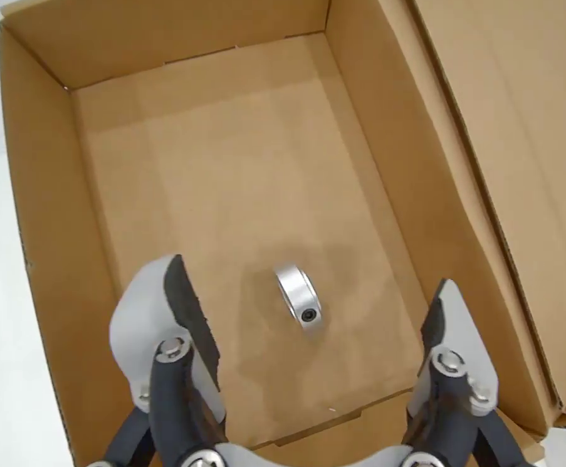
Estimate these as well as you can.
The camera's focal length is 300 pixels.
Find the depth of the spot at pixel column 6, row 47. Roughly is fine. About 18 centimetres.
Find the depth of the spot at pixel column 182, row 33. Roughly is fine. About 23 centimetres.
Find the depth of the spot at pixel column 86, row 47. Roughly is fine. About 21 centimetres.
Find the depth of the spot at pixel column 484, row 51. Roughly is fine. About 19 centimetres.
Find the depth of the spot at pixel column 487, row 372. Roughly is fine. About 8 centimetres.
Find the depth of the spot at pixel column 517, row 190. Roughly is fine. About 16 centimetres.
